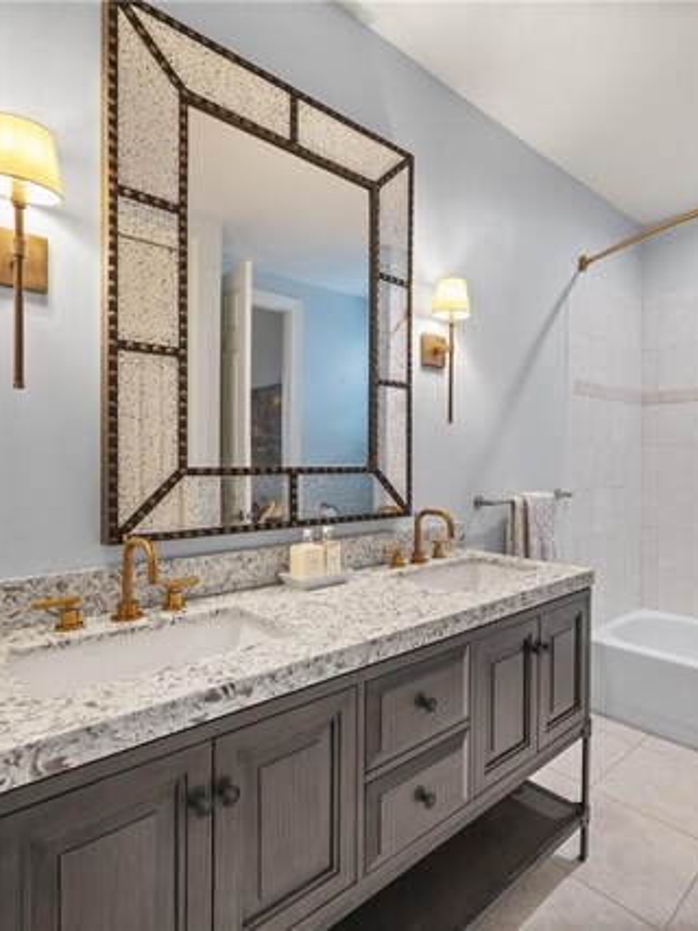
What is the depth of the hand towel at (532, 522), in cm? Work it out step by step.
Edge pixels: (532, 491), (532, 559)
Real span: about 28.8 cm
Span in pixels = 559 - 491 = 68 px
Focal length: about 560 px
Distance from the camera = focal length * real span / span in pixels = 560 * 28.8 / 68 = 237.2 cm
